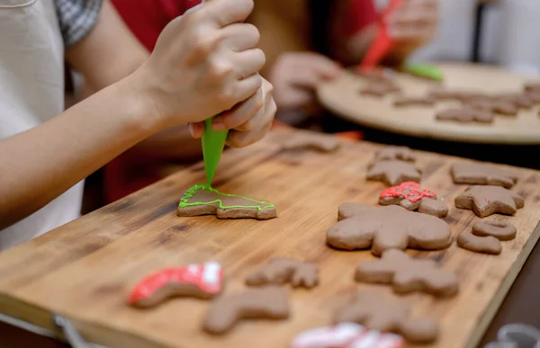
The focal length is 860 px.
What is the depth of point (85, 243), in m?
0.643
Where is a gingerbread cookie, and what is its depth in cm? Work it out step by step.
Pixel: (386, 229)
Endpoints: (331, 227), (449, 233)
Apparent size = sqrt((449 - 331)^2 + (233 - 227)^2) = 118 px
Physical size ≈ 8.8 cm
Depth = focal length * physical size / apparent size = 860 * 8.8 / 118 = 64.1 cm
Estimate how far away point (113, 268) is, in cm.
60.8
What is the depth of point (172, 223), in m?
0.679
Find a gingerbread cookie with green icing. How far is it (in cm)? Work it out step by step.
Pixel: (222, 205)
Endpoints: (180, 200), (275, 211)
Apparent size = sqrt((275 - 180)^2 + (211 - 200)^2) = 96 px
Physical size ≈ 7.7 cm
Depth = focal length * physical size / apparent size = 860 * 7.7 / 96 = 69.0 cm
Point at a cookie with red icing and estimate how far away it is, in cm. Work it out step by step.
Pixel: (178, 284)
Endpoints: (130, 295), (222, 274)
Apparent size = sqrt((222 - 130)^2 + (295 - 274)^2) = 94 px
Physical size ≈ 6.3 cm
Depth = focal length * physical size / apparent size = 860 * 6.3 / 94 = 57.6 cm
